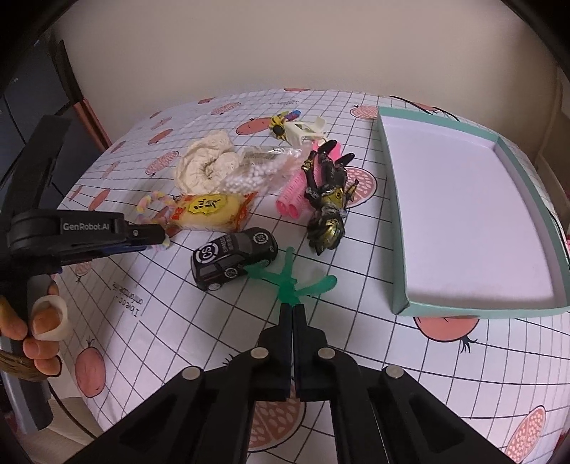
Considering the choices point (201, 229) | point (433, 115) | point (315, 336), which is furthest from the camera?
point (433, 115)

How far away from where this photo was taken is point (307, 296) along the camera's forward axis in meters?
0.156

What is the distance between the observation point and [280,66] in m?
0.402

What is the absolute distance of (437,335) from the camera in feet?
0.399

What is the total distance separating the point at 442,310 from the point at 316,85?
0.537m

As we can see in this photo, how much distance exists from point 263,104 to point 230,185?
11.77 inches

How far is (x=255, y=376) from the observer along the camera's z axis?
0.226 ft

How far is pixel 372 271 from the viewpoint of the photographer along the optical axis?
158 millimetres

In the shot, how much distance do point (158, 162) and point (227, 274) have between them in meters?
0.309

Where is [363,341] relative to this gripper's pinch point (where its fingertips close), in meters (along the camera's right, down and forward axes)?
(0.049, 0.023, 0.003)

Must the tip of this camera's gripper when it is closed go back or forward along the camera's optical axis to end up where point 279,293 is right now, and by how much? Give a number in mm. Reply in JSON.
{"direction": "forward", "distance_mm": 30}

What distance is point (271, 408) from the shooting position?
4.60 inches

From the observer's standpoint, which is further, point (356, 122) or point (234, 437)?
point (356, 122)

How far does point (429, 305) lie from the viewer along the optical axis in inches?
4.22

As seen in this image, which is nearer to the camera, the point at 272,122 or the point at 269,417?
the point at 269,417

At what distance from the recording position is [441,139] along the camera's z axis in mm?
236

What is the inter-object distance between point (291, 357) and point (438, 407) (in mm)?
59

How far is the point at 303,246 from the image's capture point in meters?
0.180

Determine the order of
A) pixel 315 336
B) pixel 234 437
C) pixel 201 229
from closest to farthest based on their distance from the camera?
pixel 234 437 → pixel 315 336 → pixel 201 229

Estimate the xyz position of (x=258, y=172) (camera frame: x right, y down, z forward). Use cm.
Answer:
(-2.8, -7.5, 19.5)

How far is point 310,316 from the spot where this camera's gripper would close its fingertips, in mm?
25

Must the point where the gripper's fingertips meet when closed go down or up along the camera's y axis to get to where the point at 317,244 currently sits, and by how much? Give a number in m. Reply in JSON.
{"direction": "up", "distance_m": 0.042}

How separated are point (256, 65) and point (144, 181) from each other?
415mm

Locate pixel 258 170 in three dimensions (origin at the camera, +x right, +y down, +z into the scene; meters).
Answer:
(-0.029, -0.077, 0.195)

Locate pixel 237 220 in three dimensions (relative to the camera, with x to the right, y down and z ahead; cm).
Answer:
(-4.5, -2.8, 18.6)

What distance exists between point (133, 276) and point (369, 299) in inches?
9.07

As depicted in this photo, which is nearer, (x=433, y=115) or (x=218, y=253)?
(x=218, y=253)
